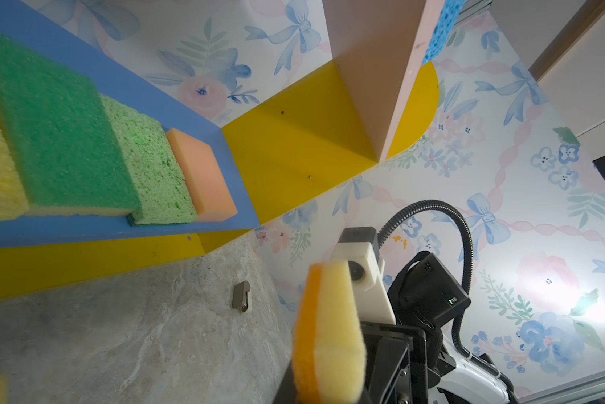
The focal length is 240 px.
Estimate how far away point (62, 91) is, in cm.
18.4
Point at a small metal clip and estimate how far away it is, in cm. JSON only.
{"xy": [240, 293], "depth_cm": 54.8}
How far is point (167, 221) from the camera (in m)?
0.242
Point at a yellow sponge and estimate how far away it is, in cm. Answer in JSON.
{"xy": [330, 355], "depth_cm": 7.1}
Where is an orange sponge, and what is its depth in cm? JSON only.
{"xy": [207, 185], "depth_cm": 29.9}
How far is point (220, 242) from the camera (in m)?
0.495
